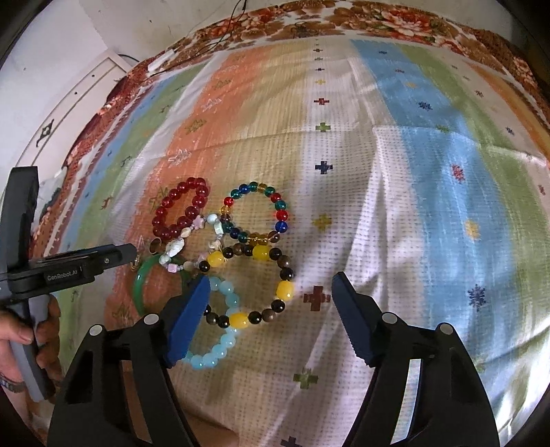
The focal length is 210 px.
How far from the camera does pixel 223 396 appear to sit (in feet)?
0.38

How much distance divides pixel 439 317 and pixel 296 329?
0.353 feet

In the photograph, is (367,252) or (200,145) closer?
(367,252)

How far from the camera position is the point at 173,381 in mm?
130

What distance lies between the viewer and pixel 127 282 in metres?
0.19

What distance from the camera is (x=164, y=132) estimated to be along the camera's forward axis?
31.1 centimetres

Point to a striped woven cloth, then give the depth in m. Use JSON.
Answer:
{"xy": [430, 172], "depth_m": 0.153}

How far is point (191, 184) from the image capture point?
221mm

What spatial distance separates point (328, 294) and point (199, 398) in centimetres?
13.4

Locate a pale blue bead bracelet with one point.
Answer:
[223, 341]

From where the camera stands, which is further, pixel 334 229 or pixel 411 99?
pixel 411 99

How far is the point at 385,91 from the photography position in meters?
0.22

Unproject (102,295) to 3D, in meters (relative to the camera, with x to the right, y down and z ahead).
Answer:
(-0.214, 0.088, 0.188)

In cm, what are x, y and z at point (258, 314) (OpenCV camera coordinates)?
(-1.1, 6.3, 14.0)

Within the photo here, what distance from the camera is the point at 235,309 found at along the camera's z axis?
150 millimetres

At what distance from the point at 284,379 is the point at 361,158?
0.636 feet

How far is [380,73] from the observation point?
246 millimetres

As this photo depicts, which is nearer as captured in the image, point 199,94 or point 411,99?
point 411,99

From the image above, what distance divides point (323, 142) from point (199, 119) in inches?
8.48

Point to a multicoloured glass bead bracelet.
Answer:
(280, 206)
